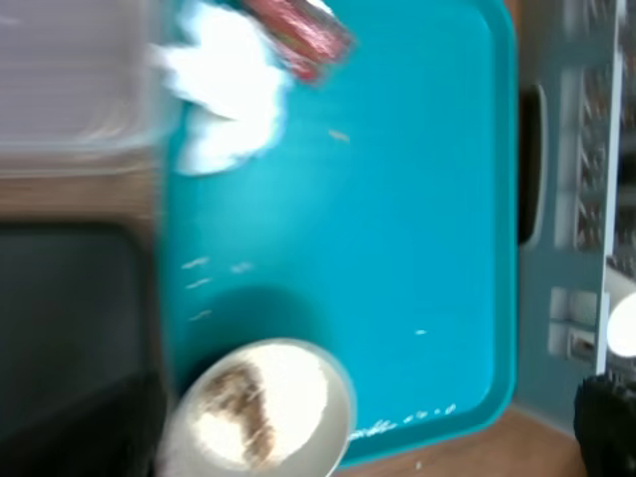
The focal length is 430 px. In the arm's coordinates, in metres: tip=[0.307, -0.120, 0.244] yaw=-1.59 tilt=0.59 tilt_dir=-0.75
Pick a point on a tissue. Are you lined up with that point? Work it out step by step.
Tissue: at (219, 111)
Spot straight below the gripper: (233, 275)
Error right in the image ≈ -0.014 m
Error up in the image ≈ 0.114 m
Image right, in the arm's axes = (cos(yaw), sin(yaw)) = (cos(-1.59), sin(-1.59)) = (-0.019, -1.000)
Image up, in the arm's axes = (-sin(yaw), cos(yaw)) = (1.000, -0.019)
Move = error right × image right + error up × image up = -0.014 × (-0.019, -1.000) + 0.114 × (1.000, -0.019) = (0.114, 0.012) m
Target = tip + move = (0.307, -0.120) + (0.114, 0.012) = (0.421, -0.108) m
Distance to move = √(0.114² + 0.012²) = 0.115 m
Lined up (within 0.02 m)? 0.115 ≥ 0.02, so no
